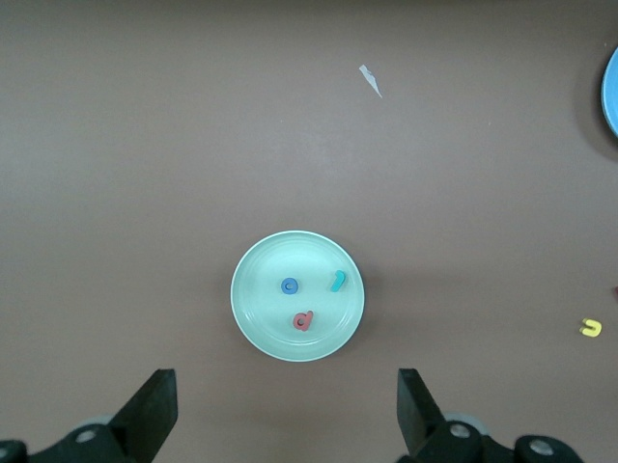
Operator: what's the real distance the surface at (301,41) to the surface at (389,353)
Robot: about 19.0 in
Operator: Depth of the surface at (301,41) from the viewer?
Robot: about 21.2 in
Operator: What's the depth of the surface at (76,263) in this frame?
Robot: about 23.2 in
